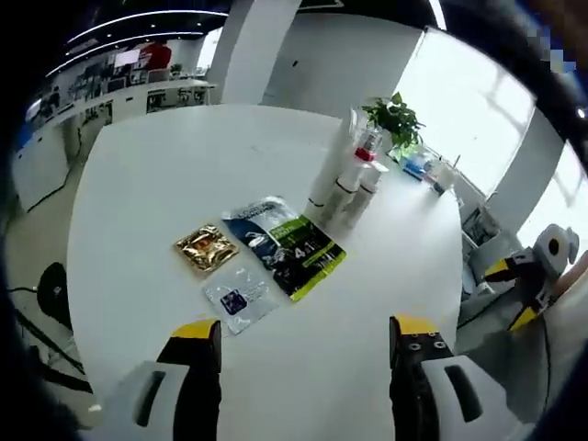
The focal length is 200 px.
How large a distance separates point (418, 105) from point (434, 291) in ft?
8.040

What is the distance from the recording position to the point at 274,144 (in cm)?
48.9

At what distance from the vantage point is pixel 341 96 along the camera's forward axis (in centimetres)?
217.0

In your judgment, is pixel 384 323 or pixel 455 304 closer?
pixel 384 323

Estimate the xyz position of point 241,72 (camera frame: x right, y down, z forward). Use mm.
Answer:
(-755, -1970, 1688)

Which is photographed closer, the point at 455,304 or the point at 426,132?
the point at 455,304

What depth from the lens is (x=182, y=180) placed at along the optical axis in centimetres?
27.5

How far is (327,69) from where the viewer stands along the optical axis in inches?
80.60

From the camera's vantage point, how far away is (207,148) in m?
0.373

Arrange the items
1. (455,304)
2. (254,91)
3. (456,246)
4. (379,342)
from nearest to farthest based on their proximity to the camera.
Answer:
(379,342)
(455,304)
(456,246)
(254,91)

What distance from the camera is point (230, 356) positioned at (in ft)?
0.441

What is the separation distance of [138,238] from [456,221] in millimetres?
959

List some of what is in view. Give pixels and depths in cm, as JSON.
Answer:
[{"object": "red cap", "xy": [365, 154], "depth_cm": 25.2}, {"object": "potted plant", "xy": [397, 118], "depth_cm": 83.5}, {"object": "round white table", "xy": [138, 184], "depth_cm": 23.2}, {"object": "tall white tube", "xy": [331, 170], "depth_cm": 24.6}]

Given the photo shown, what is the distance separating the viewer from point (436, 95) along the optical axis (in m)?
1.444

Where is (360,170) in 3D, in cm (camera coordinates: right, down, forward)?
(7.6, -8.2, 24.0)

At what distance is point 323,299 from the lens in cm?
21.1

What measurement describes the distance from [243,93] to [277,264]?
8.658 ft

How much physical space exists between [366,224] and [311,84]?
2921 mm
